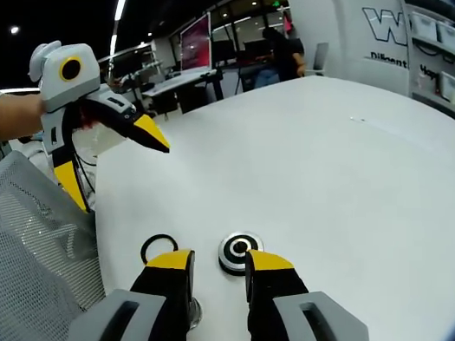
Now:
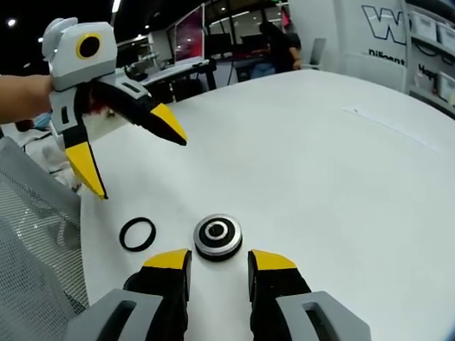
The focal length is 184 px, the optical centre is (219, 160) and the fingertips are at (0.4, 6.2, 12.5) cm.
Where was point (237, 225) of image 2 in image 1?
[260, 241]
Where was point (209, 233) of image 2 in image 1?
[233, 250]
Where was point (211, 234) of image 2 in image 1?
[235, 251]
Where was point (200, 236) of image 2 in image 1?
[225, 252]
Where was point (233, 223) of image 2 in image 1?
[256, 240]
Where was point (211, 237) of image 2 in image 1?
[235, 254]
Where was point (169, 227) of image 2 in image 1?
[189, 242]
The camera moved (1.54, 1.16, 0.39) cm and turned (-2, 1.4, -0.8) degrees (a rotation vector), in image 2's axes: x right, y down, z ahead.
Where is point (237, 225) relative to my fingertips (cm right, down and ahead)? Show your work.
Match in image 1: (260, 241)
Lens distortion: too large to triangulate
Depth ≈ 15.2 cm
Right of the camera ≈ 1.6 cm
Down from the camera ≈ 5.6 cm
From the fingertips = (right, down, depth) - fingertips = (1.6, 5.6, 15.2) - (0.4, 6.2, 12.5) = (1.2, -0.6, 2.7) cm
Between the fingers? no
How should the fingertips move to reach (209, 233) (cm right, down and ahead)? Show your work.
Match in image 1: (233, 250)
Lens distortion: too large to triangulate
Depth ≈ 14.7 cm
Right of the camera ≈ -0.9 cm
Down from the camera ≈ 6.2 cm
From the fingertips = (right, down, depth) - fingertips = (-0.9, 6.2, 14.7) - (0.4, 6.2, 12.5) = (-1.3, 0.0, 2.2) cm
Between the fingers? no
